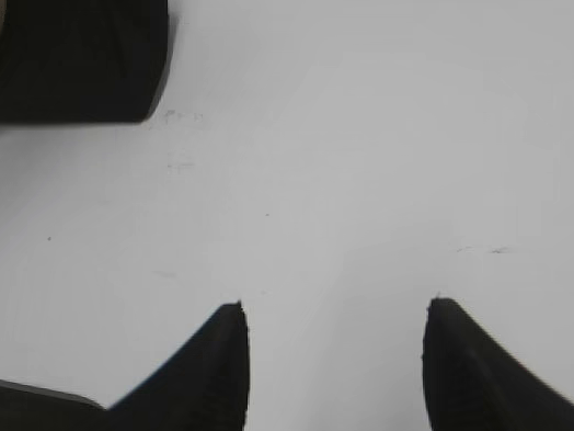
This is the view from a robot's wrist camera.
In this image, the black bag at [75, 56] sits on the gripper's left.
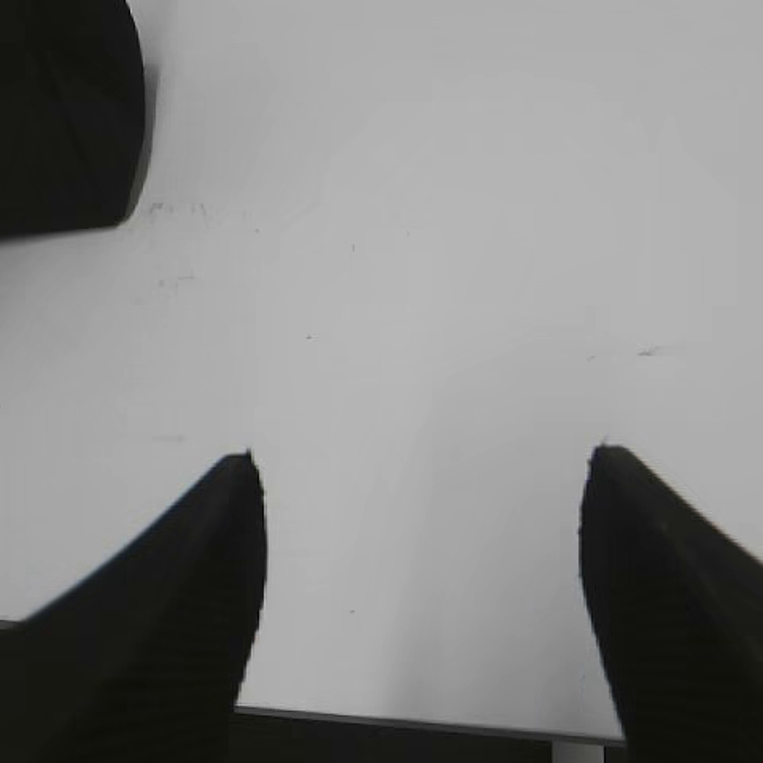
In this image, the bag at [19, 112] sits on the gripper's left.
